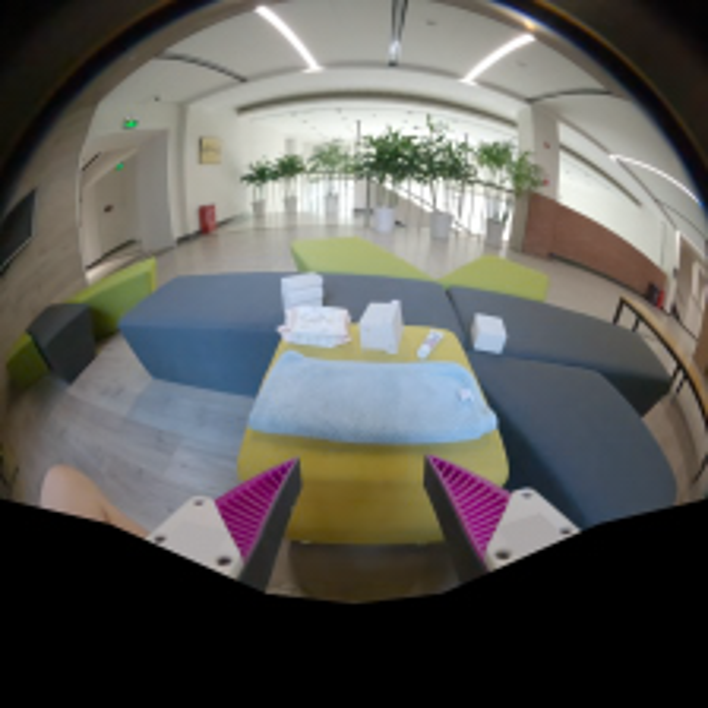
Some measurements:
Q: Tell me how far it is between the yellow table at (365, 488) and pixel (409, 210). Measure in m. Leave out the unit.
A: 5.12
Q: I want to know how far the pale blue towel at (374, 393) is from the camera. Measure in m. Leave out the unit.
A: 0.43
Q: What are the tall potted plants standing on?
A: The floor
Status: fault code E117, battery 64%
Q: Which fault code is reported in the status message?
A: E117
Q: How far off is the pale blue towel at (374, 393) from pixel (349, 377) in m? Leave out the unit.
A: 0.06
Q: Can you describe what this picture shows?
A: A wide-angle view of a bright lounge shows two gripper fingers with magenta ridged pads in front of a yellow padded seat with a light blue towel and some white items on it, with dark blue-grey seating and potted plants beyond.
